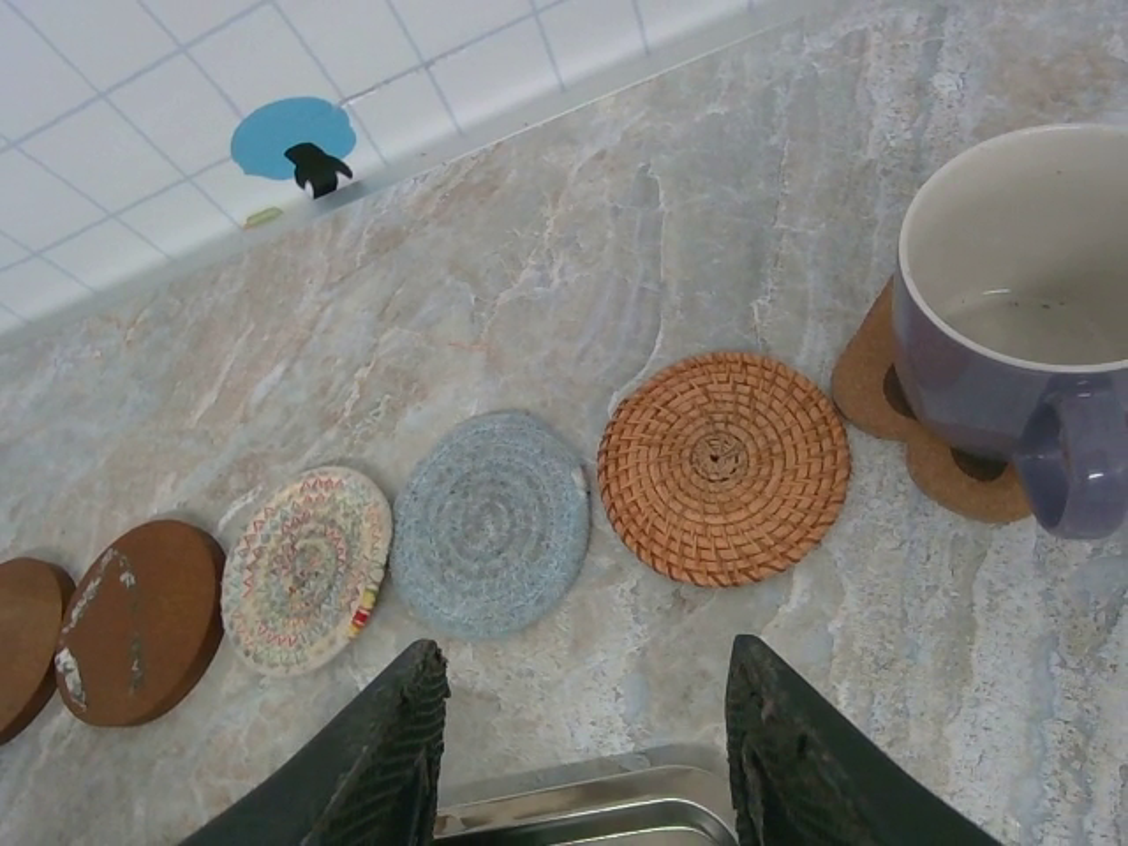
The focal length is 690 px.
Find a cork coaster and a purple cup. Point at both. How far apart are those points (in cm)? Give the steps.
Cork coaster: pixel (873, 362), depth ≈ 29.1 cm
Purple cup: pixel (1012, 300), depth ≈ 27.3 cm
Offset across the image ≈ 5.4 cm
Depth offset = 29.1 - 27.3 = 1.8 cm
Straight-line distance = √(offset across the image² + depth offset²) = √(5.4² + 1.8²) = 5.7 cm
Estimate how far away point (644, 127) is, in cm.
40.3
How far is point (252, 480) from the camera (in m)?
0.395
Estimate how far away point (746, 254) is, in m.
0.343
